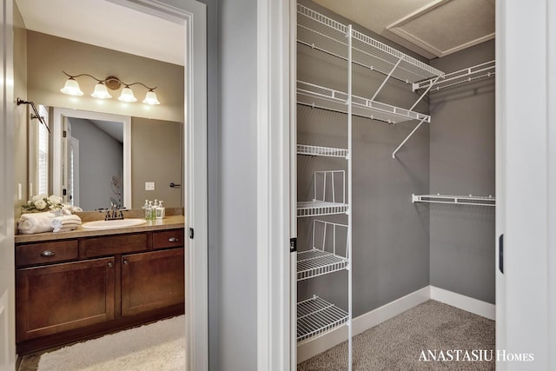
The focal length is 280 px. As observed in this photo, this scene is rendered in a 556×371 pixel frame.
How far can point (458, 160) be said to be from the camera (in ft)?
8.91

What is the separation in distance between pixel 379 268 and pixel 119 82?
120 inches

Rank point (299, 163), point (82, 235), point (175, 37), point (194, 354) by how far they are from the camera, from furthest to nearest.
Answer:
1. point (175, 37)
2. point (82, 235)
3. point (299, 163)
4. point (194, 354)

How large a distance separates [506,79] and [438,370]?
1.98 metres

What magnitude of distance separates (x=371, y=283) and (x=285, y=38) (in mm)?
2013

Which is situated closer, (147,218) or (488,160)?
(488,160)

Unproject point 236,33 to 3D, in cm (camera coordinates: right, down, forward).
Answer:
(-21, -76, 142)

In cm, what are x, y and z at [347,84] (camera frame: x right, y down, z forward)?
(54, -78, 219)

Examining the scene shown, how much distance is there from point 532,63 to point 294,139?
80cm

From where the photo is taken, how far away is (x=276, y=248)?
117 cm

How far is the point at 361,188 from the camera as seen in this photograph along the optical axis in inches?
91.2

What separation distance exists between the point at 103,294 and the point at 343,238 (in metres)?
1.99

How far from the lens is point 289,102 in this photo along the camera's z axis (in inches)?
48.0

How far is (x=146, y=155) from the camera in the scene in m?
3.07

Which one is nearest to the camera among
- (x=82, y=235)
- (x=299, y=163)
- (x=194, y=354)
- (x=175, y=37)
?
(x=194, y=354)

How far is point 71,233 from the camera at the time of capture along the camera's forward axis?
217cm

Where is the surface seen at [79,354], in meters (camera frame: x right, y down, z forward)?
(-1.47, 1.24, 2.09)

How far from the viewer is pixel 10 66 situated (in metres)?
1.05

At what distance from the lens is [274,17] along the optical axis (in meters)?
1.17

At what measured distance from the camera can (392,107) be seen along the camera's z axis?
2268mm

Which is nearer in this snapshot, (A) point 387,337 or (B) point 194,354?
(B) point 194,354

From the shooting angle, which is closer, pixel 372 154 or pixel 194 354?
pixel 194 354

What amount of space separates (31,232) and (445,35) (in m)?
3.64
